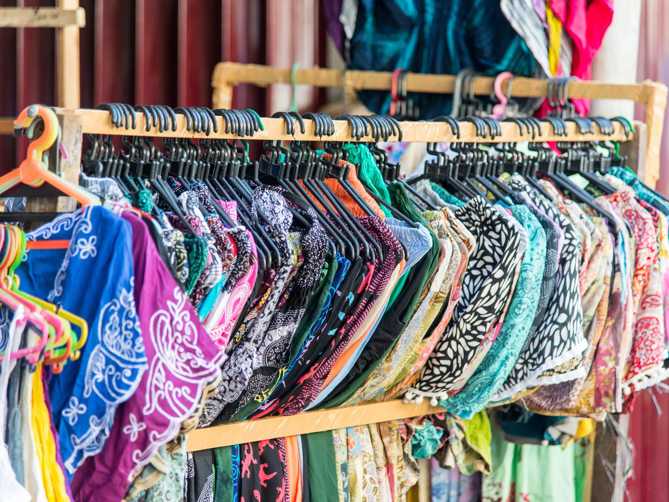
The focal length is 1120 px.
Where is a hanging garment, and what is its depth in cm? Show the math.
Position in the image: (100, 310)
Edges: (84, 208), (94, 453)
Size in pixels = sqrt((94 - 84)^2 + (453 - 208)^2) = 245 px
Physical size: about 44.5 cm
Depth = focal length * physical size / size in pixels = 1120 * 44.5 / 245 = 203.4 cm
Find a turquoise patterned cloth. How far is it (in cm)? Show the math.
Position in the image: (510, 326)
Edges: (469, 418), (542, 227)
Size in pixels = sqrt((542 - 469)^2 + (418 - 227)^2) = 204 px
Physical size: about 48.2 cm
Depth = focal length * physical size / size in pixels = 1120 * 48.2 / 204 = 264.6 cm
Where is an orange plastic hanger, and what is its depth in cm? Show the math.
Position in the image: (37, 166)
Edges: (28, 107), (66, 246)
Size in pixels = sqrt((66 - 28)^2 + (246 - 107)^2) = 144 px
Physical size: about 27.5 cm
Depth = focal length * physical size / size in pixels = 1120 * 27.5 / 144 = 213.9 cm
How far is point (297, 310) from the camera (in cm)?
237.2
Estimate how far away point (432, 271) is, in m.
2.52
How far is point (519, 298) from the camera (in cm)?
261.9
